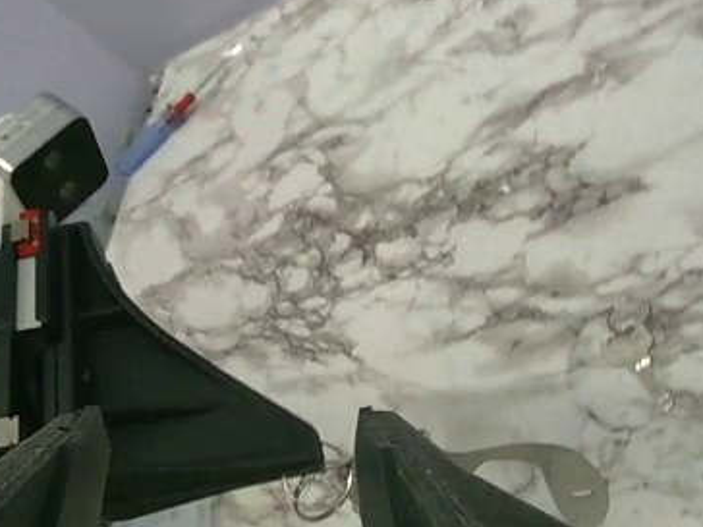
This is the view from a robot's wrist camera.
Q: Please tell me the depth of the spot at pixel 56,427 as seen from the camera. Use mm.
A: 126 mm.
Q: The spot at pixel 70,166 is how far from the camera in mm?
A: 298 mm.
Q: I'd like to know which is nearer the camera: the spot at pixel 6,95 or the spot at pixel 302,203.
A: The spot at pixel 302,203.
Q: How far away does the spot at pixel 209,165 sit from the point where this was shot in mm?
A: 752 mm.
Q: If I'm looking through this camera, how far away is the spot at pixel 418,58 in mm?
A: 631 mm.
Q: Estimate the camera's range to the spot at pixel 549,178. Use mm.
A: 495 mm.
